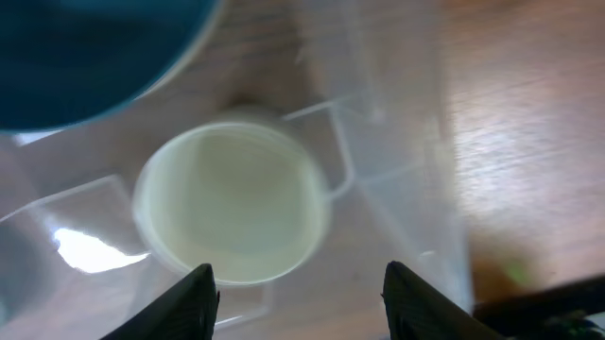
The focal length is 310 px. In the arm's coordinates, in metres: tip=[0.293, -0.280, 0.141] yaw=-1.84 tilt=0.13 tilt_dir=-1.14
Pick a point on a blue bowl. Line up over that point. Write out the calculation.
Blue bowl: at (89, 50)
Spot straight below the gripper: (283, 143)
Offset right in the image ≈ -0.107 m
Offset up in the image ≈ 0.066 m
Image right, in the arm's axes = (cos(yaw), sin(yaw)) = (cos(-1.84), sin(-1.84)) = (-0.266, -0.964)
Image up, in the arm's axes = (-sin(yaw), cos(yaw)) = (0.964, -0.266)
Move = offset right · image right + offset up · image up = -0.107 · (-0.266, -0.964) + 0.066 · (0.964, -0.266) = (0.092, 0.086) m
New position = tip + move = (0.293, -0.280) + (0.092, 0.086) = (0.385, -0.194) m
Distance to move = √(0.092² + 0.086²) = 0.126 m
Lined up already (within 0.02 m)? 0.126 ≥ 0.02, so no
